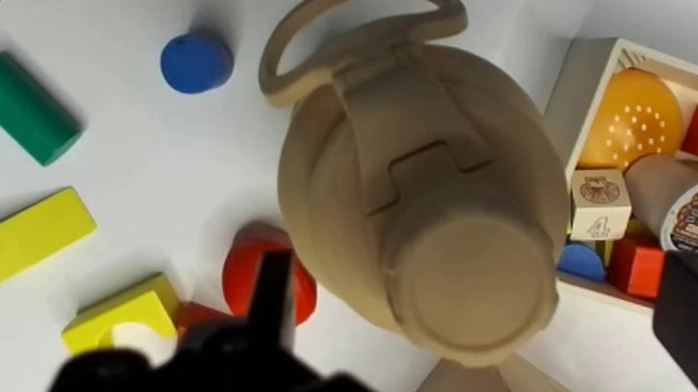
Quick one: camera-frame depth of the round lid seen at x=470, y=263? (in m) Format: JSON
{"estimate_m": 0.158}
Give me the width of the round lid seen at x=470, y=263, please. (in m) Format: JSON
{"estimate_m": 0.038}
